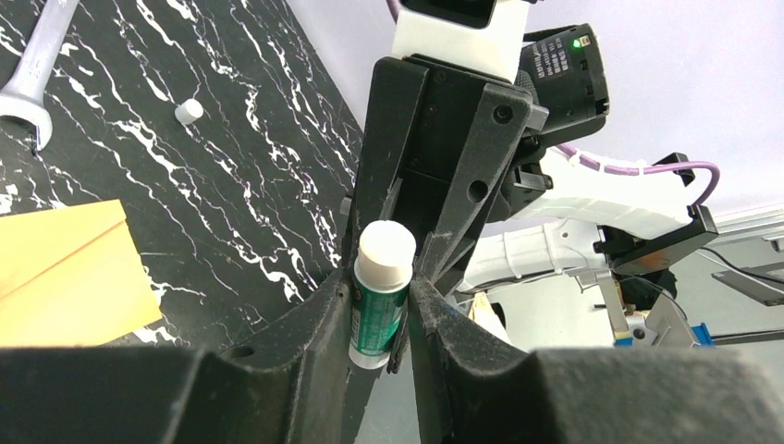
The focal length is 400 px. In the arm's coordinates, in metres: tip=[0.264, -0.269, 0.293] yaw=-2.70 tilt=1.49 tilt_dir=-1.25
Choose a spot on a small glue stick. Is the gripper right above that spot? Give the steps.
Small glue stick: at (387, 242)
Going straight down, the gripper lands at: (49, 360)
Gap right in the picture ≈ -0.024 m, ignoring height (the point only appears right of the landing spot because of the viewpoint)
Gap up in the picture ≈ -0.005 m, ignoring height (the point only appears above the landing spot because of the viewpoint)
Picture right, in the arm's axes = (cos(yaw), sin(yaw)) = (cos(-2.70), sin(-2.70)) = (-0.904, -0.427)
Picture up, in the arm's axes = (-sin(yaw), cos(yaw)) = (0.427, -0.904)
Move = gap right · picture right + gap up · picture up = -0.024 · (-0.904, -0.427) + (-0.005) · (0.427, -0.904) = (0.020, 0.015) m
Goal = tip + move = (0.264, -0.269) + (0.020, 0.015) = (0.284, -0.254) m
Length of the move = √(0.020² + 0.015²) = 0.025 m
Lined up (within 0.02 m)? 0.025 ≥ 0.02, so no
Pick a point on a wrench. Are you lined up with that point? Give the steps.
Wrench: at (23, 90)
Going straight down, the gripper lands at: (49, 360)
Gap right in the picture ≈ -0.091 m
Gap up in the picture ≈ 0.182 m
Picture right, in the arm's axes = (cos(yaw), sin(yaw)) = (cos(-2.70), sin(-2.70)) = (-0.904, -0.427)
Picture up, in the arm's axes = (-sin(yaw), cos(yaw)) = (0.427, -0.904)
Move = gap right · picture right + gap up · picture up = -0.091 · (-0.904, -0.427) + 0.182 · (0.427, -0.904) = (0.160, -0.126) m
Goal = tip + move = (0.264, -0.269) + (0.160, -0.126) = (0.424, -0.395) m
Length of the move = √(0.160² + (-0.126)²) = 0.204 m
Lined up (within 0.02 m)? 0.204 ≥ 0.02, so no
